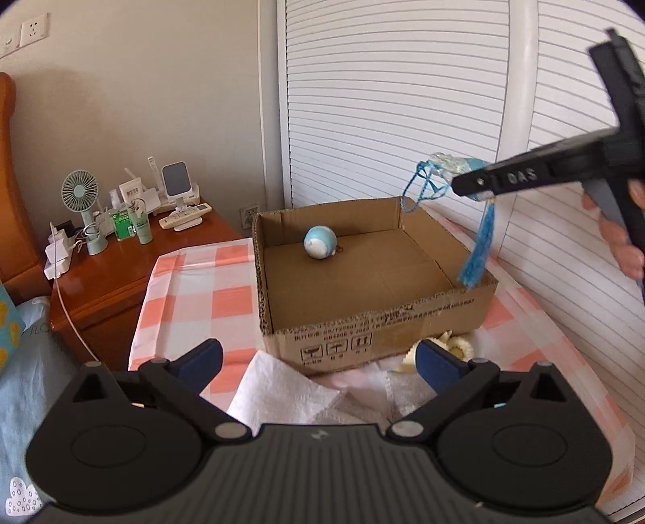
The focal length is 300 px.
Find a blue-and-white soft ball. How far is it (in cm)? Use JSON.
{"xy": [319, 241], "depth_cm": 41.3}
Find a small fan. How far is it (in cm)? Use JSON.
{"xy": [81, 202], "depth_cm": 53.1}
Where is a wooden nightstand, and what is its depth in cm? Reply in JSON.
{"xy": [121, 262], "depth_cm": 56.0}
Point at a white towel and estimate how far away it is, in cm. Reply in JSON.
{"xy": [278, 387], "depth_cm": 25.3}
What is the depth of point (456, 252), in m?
0.361
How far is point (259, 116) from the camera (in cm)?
91.1
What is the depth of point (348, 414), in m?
0.240
